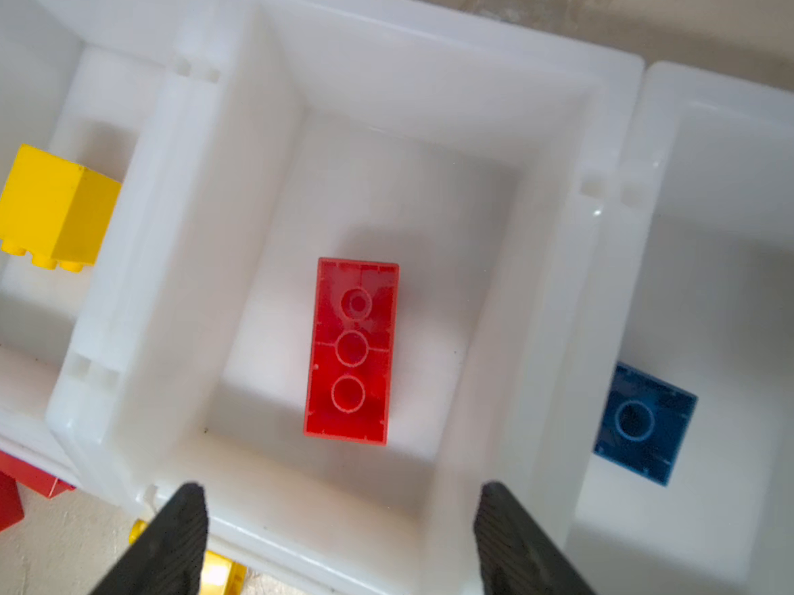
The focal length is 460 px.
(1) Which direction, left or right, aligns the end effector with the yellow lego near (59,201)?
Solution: left
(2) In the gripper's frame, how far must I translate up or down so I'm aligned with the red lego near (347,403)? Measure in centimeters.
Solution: 3.6 centimetres down
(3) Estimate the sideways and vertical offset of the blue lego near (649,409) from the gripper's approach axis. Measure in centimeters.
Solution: 10.9 centimetres to the right, 3.0 centimetres down
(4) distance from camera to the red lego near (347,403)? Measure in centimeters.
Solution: 17.4 centimetres
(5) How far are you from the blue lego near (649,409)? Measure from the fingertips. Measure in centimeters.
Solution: 12.8 centimetres
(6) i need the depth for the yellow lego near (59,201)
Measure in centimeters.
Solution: 19.0 centimetres
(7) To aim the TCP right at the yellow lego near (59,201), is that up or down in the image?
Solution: up
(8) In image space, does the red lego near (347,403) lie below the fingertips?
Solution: no
